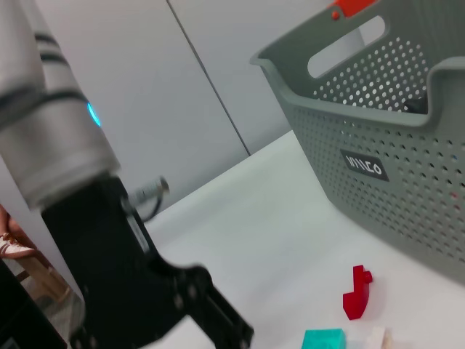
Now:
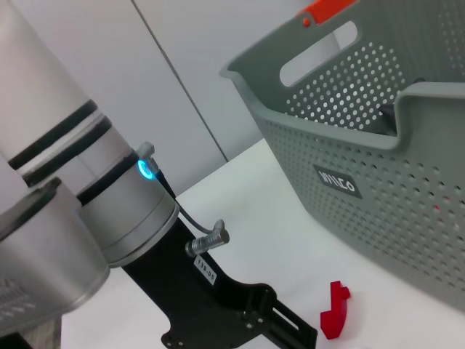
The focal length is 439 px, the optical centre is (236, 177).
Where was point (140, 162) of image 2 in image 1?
moved
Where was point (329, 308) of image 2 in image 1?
[351, 290]
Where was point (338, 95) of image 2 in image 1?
[364, 88]
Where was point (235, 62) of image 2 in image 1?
[265, 51]
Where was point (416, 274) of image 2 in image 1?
[440, 257]
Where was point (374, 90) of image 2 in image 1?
[400, 85]
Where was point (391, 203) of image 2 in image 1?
[418, 184]
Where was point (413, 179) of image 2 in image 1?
[441, 158]
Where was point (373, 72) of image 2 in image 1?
[399, 67]
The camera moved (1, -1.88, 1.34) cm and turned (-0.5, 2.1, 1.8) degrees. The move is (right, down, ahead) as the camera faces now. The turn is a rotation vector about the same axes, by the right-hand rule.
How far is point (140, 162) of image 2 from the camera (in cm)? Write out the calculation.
Same point in image 1: it moved, so can't triangulate
Estimated depth ≈ 27.5 cm
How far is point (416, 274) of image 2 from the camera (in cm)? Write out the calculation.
Same point in image 1: (440, 257)
Lens distortion: small
Corrected for the turn = (440, 257) rotated by (0.5, -2.1, -1.8) degrees = (423, 246)
Disparity in y = 246 - 274 = -28 px
Pixels from centre = 246 - 177 = 69 px
Depth = (focal length · move down - pixels from centre · move ahead) / disparity = (439 · (-1.88) - 69 · 1.34) / (-28) = (-825.32 - 92.46) / (-28) = -917.78 / (-28) = 32.8 cm
